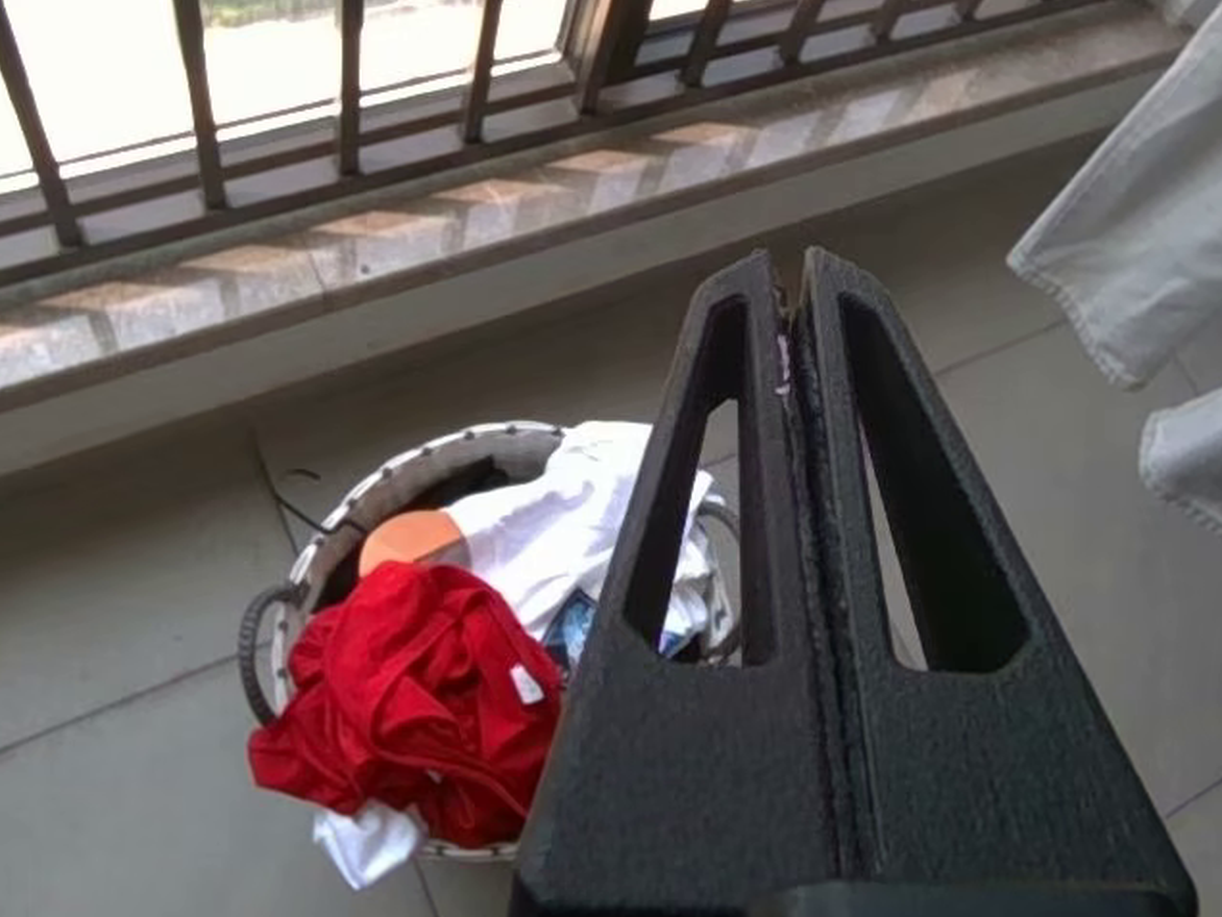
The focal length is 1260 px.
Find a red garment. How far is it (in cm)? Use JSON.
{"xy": [414, 727], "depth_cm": 92.8}
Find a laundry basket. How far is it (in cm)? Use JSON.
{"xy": [498, 448], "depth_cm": 115.8}
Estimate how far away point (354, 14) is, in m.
1.102
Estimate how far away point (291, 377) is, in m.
1.335
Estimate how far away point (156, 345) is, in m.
1.188
